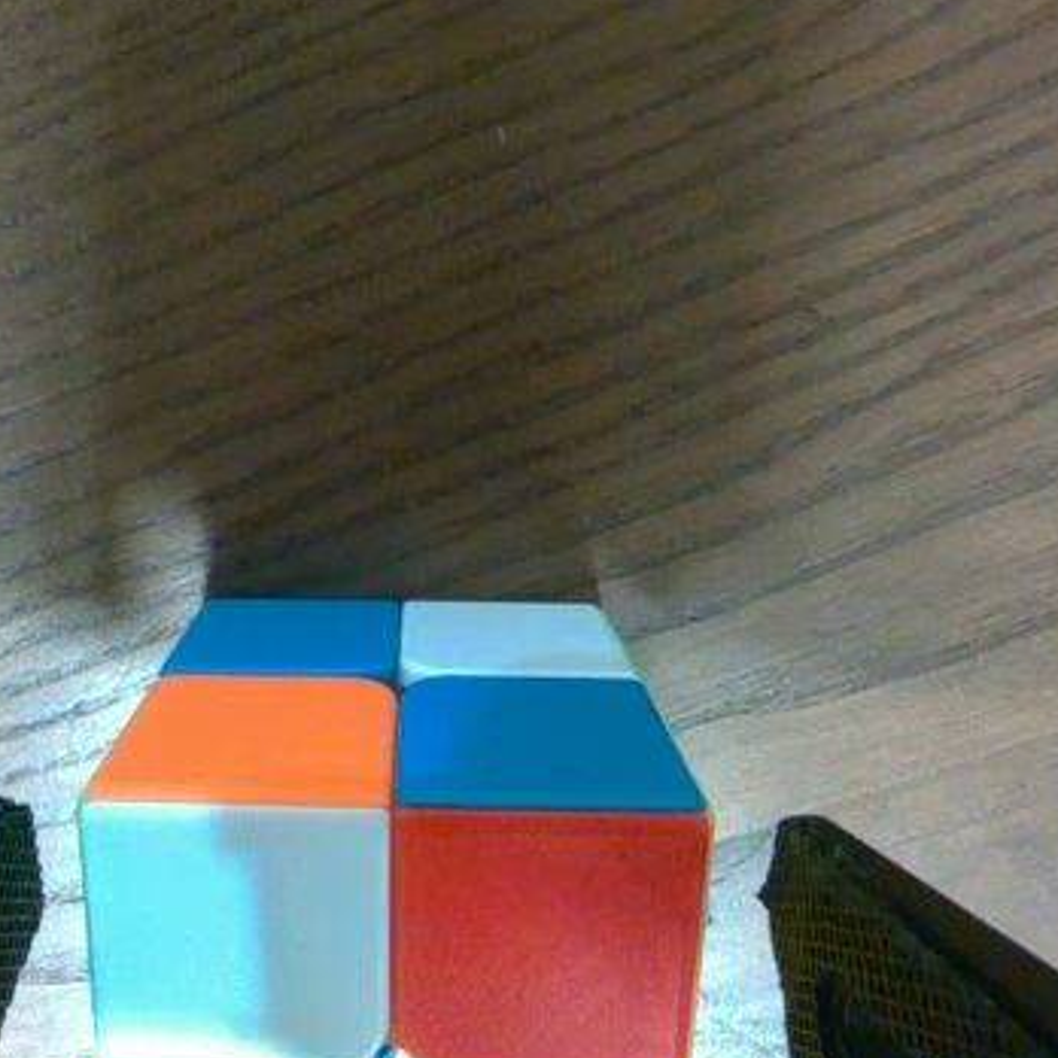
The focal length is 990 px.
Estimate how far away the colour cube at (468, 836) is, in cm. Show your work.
Real span ~ 4.7 cm
Endpoints: (80, 836), (709, 836)
Apparent span = 709 - 80 = 629 px
Distance from the camera = focal length * real span / apparent span = 990 * 4.7 / 629 = 7.4 cm
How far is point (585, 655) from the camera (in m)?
0.10
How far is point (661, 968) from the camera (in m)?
0.07
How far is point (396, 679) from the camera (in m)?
0.10
